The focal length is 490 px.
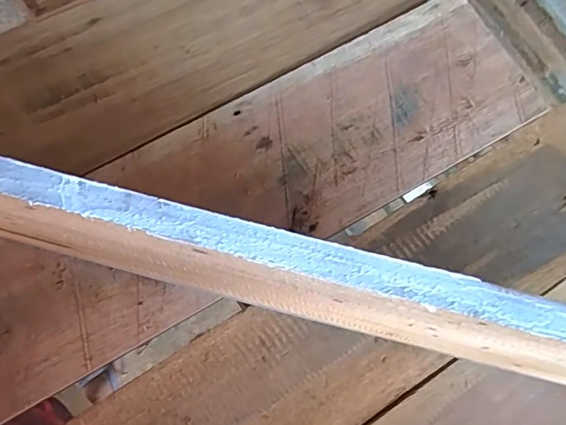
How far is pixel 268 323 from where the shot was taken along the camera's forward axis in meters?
0.469

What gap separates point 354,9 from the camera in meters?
0.593

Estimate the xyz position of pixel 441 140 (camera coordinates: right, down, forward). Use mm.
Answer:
(166, -75, 551)

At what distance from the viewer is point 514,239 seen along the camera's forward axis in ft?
1.749

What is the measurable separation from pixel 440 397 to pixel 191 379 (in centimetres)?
23.4

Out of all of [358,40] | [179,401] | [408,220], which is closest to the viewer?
[179,401]

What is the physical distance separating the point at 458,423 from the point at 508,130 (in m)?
0.314

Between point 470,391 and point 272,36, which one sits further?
point 272,36

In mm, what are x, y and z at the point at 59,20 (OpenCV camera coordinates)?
(-245, -207, 536)

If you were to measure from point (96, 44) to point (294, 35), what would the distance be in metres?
0.217

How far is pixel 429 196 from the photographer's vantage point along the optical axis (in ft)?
1.760

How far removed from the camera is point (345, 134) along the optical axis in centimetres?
54.0

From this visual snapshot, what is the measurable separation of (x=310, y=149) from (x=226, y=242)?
9.83 inches

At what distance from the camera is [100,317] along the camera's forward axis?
45.2cm

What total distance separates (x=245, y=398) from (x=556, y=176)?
406 millimetres

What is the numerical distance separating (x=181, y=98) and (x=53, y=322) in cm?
26.3

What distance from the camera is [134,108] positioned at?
51.9 cm

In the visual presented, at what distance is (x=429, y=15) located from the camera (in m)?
0.597

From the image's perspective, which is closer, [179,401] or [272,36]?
[179,401]

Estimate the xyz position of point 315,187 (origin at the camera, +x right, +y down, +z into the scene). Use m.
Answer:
(0.031, -0.025, 0.518)

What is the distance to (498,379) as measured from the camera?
48.4 centimetres

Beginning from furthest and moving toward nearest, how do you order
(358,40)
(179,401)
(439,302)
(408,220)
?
(358,40)
(408,220)
(179,401)
(439,302)

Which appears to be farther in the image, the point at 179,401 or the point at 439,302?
the point at 179,401
